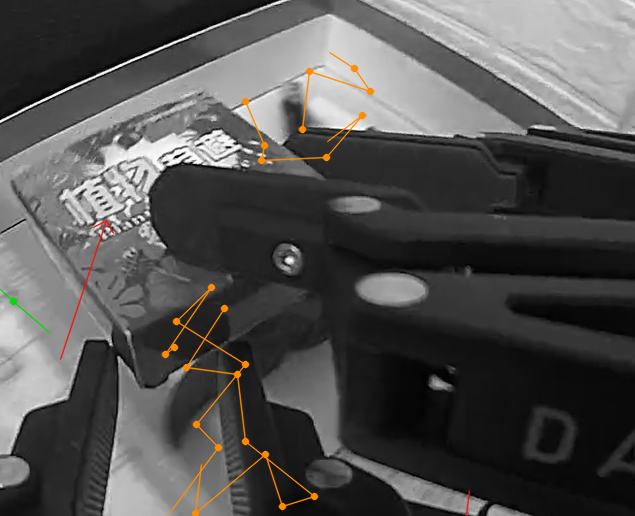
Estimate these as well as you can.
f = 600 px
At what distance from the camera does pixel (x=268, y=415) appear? 0.098 meters
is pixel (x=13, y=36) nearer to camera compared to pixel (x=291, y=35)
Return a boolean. true
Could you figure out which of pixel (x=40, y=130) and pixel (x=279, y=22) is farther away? pixel (x=279, y=22)
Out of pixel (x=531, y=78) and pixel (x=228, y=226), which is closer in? pixel (x=228, y=226)
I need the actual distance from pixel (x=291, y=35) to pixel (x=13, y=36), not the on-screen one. 0.190 meters
